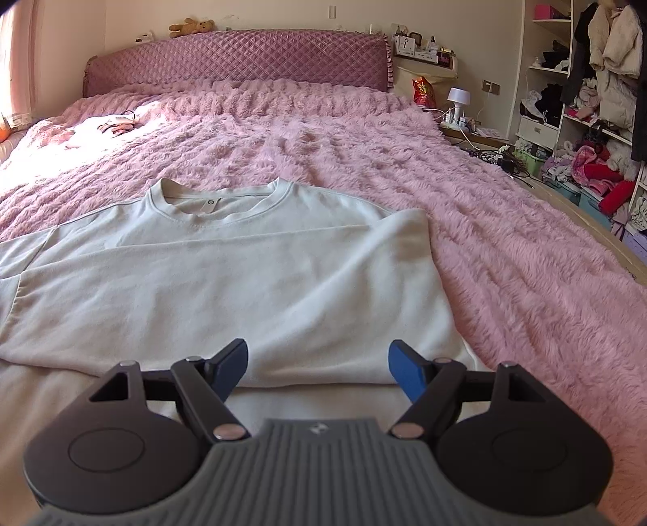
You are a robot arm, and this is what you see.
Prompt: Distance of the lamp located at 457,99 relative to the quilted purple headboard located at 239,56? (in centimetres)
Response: That's roughly 125.8 centimetres.

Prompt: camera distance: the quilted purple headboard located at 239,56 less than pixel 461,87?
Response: yes

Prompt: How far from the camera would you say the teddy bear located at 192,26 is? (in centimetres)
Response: 140.0 centimetres.

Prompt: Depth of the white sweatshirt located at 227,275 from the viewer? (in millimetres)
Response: The depth is 239 millimetres.

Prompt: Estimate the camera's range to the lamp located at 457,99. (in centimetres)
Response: Roughly 109.9 centimetres from the viewpoint.

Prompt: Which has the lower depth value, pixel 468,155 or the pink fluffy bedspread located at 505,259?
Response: The pink fluffy bedspread located at 505,259 is in front.

